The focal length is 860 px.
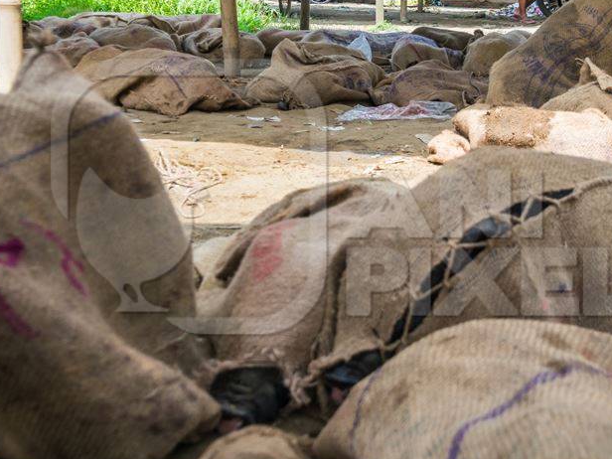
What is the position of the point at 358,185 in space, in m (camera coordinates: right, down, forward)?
(0.11, -0.09, 1.83)

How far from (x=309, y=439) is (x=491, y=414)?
16.6 inches

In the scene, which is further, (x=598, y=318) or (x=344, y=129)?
(x=344, y=129)

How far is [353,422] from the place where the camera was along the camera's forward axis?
1.23m

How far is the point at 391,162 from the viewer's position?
3725 mm

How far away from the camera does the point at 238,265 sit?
1747 millimetres

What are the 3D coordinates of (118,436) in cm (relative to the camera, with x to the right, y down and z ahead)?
(-26, 29, 125)

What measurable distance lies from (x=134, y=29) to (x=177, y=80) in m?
1.58

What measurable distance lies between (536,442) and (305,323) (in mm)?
654

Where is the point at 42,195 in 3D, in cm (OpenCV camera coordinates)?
(-38, -5, 126)

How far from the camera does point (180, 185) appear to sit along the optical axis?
3182mm

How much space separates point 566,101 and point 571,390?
2.94 meters

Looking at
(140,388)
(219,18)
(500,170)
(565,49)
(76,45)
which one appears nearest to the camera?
(140,388)

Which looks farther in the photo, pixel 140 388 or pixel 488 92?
pixel 488 92

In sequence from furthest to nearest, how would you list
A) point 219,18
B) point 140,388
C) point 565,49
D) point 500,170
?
point 219,18 → point 565,49 → point 500,170 → point 140,388

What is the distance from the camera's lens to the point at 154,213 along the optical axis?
1.41 metres

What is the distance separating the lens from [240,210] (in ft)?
9.59

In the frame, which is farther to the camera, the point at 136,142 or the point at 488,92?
the point at 488,92

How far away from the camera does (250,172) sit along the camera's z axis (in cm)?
349

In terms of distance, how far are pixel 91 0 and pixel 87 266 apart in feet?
28.9

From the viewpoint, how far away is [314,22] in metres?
11.9

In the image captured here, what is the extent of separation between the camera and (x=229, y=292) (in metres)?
1.61

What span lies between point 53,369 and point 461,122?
2.89m
